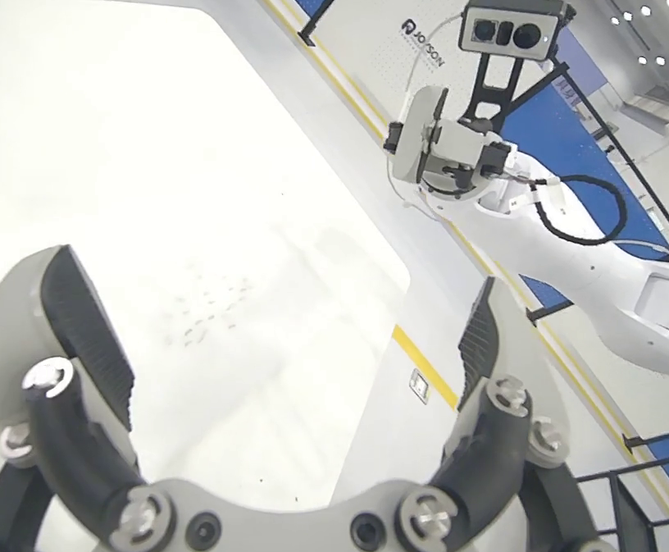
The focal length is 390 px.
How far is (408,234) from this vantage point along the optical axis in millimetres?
2657

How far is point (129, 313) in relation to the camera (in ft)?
0.985

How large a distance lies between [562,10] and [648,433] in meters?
4.727

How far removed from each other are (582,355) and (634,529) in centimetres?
224.0

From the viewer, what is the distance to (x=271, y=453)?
0.349 m

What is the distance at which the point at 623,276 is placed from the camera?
464 mm

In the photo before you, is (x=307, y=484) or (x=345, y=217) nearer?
(x=307, y=484)

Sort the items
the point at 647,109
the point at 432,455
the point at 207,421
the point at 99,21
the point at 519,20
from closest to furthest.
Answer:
the point at 519,20, the point at 207,421, the point at 99,21, the point at 432,455, the point at 647,109

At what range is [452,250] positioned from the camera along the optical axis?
10.232ft

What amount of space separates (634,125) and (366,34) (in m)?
4.687

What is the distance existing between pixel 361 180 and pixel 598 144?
5.177 feet

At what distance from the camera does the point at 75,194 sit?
30.7cm

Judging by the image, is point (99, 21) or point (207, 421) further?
point (99, 21)

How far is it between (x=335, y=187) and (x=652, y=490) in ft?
15.074

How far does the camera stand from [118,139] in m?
0.366

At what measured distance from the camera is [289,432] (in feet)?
1.225

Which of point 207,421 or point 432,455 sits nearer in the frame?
point 207,421

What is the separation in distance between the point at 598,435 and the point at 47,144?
158.83 inches

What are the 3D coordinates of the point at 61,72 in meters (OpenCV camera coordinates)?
(-0.270, -0.201, 0.346)

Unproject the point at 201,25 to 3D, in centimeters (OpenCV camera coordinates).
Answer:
(-21.0, -39.7, 58.0)

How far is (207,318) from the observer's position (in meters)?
0.354

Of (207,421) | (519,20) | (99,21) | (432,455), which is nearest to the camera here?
(519,20)

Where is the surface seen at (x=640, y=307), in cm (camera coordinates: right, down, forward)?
(35.2, 3.6, 47.4)
